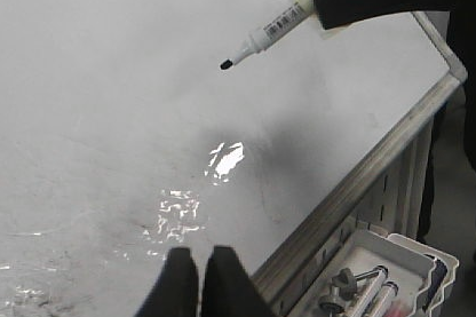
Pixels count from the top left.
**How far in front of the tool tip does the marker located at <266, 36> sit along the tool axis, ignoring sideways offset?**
approx. 0.221m

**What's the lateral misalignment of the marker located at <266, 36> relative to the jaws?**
right 0.041m

